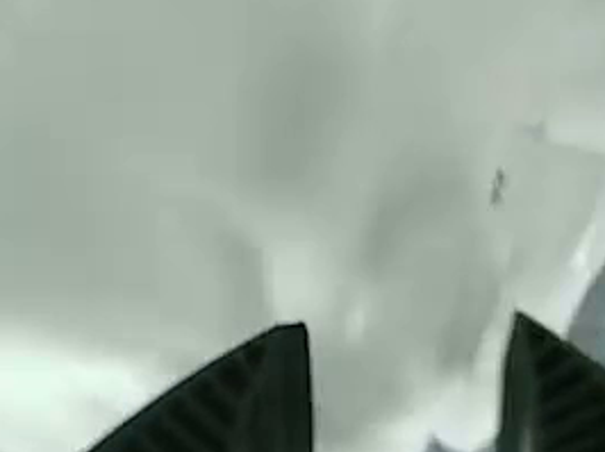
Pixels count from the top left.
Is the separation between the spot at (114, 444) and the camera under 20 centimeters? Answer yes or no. yes
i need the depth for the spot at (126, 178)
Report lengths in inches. About 5 inches.
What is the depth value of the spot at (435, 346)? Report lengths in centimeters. Estimated at 14 centimeters.
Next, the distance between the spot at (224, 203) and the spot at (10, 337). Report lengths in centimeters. ~3 centimeters
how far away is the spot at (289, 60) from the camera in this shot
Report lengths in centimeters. Depth: 13 centimeters.
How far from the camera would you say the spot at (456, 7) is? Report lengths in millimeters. Depth: 129 millimeters.
